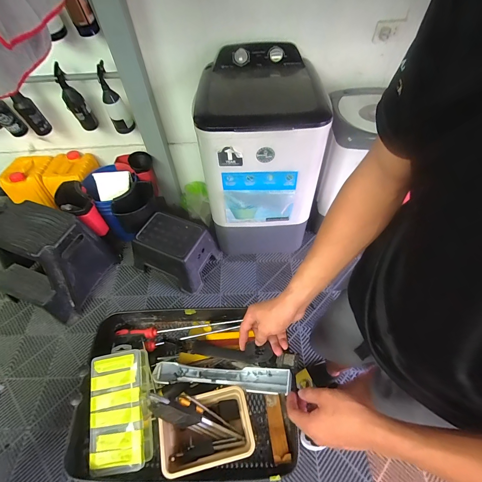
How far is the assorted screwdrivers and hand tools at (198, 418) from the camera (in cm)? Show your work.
Edge pixels: (149, 404), (241, 434)
Actual size ≈ 18.2 cm
Size in the image = √((241 - 149)² + (434 - 404)²) = 97 px
Focal length ≈ 280 px
Depth = focal length × actual size / size in the image = 280 × 18.2 / 97 = 52.5 cm
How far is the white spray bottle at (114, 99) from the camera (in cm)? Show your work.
Edge pixels: (96, 66), (132, 131)
Actual size ≈ 34.7 cm
Size in the image = √((132 - 96)² + (131 - 66)²) = 74 px
Depth = focal length × actual size / size in the image = 280 × 34.7 / 74 = 131.3 cm
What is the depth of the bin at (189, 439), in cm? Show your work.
Edge pixels: (159, 446), (250, 419)
Actual size ≈ 18.3 cm
Size in the image = √((250 - 159)² + (446 - 419)²) = 95 px
Depth = focal length × actual size / size in the image = 280 × 18.3 / 95 = 53.9 cm
